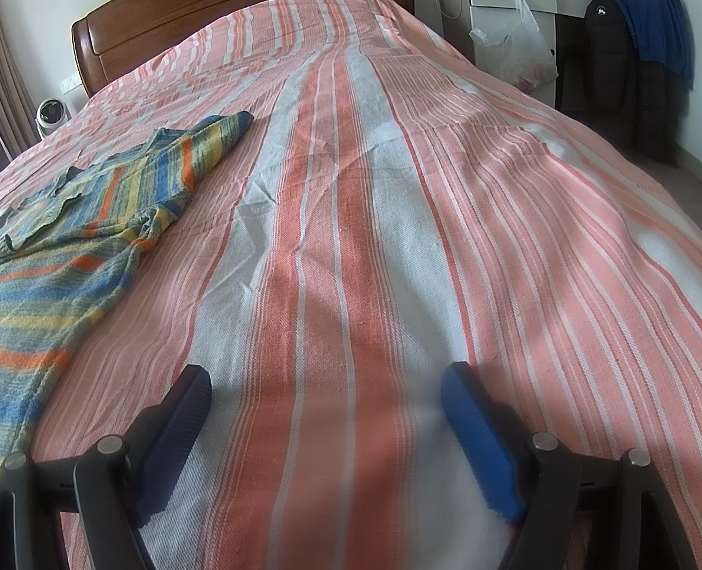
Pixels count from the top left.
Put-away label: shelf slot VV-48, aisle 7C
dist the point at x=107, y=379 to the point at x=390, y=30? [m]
Roughly 1.193 m
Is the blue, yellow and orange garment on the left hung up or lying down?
Lying down, spread out
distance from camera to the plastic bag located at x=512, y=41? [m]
Roughly 1.046 m
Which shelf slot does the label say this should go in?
It should go in shelf slot VV-48.
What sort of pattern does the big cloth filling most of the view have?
It has lengthwise stripes of varying widths in pinkish red and pale grey-white.
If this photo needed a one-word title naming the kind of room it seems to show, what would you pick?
Bedroom
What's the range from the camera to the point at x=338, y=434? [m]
Roughly 0.090 m
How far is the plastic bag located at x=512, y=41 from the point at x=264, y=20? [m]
Roughly 0.943 m
